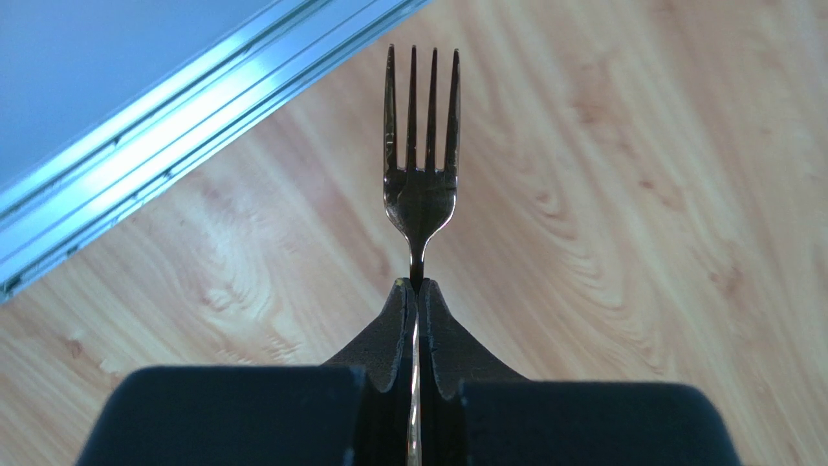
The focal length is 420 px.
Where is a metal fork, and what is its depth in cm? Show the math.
Pixel: (421, 189)
Edge pixels: (384, 167), (456, 170)
Size in the image = sqrt((456 - 384)^2 + (170 - 167)^2) = 72 px
Real size: about 2.2 cm
Distance from the camera = focal length * real size / size in the image = 420 * 2.2 / 72 = 12.8 cm
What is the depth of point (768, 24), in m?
0.288
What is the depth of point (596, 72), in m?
0.271
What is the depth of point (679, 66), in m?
0.281
